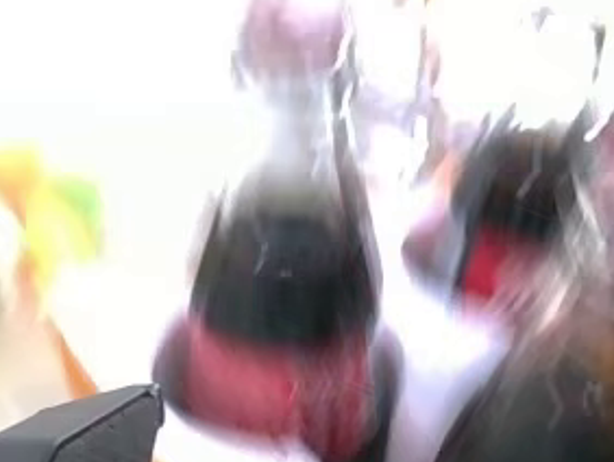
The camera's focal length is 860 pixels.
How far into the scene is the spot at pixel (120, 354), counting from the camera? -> Estimated at 24.4 cm.
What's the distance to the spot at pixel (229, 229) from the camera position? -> Around 21.7 cm.
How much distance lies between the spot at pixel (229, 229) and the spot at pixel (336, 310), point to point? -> Roughly 3.3 cm in a straight line.
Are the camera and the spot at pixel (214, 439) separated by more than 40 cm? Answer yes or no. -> No.
